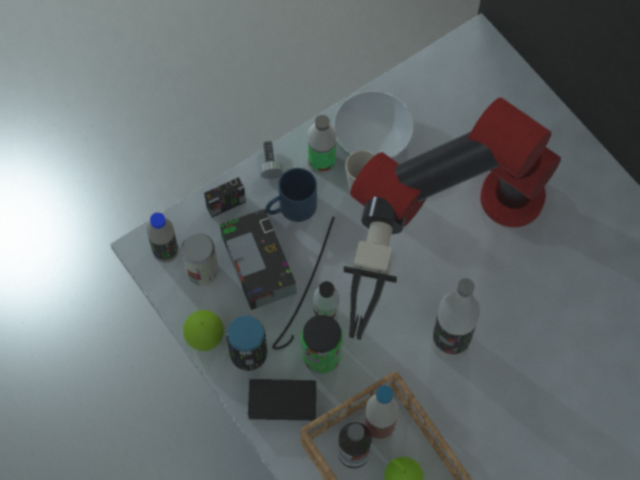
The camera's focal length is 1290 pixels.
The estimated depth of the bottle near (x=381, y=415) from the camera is 7.7 ft.
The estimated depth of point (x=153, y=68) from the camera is 11.9 ft.
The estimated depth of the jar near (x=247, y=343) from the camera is 8.0 ft.
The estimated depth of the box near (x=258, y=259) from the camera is 8.5 ft.
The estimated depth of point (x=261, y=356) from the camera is 8.2 ft.
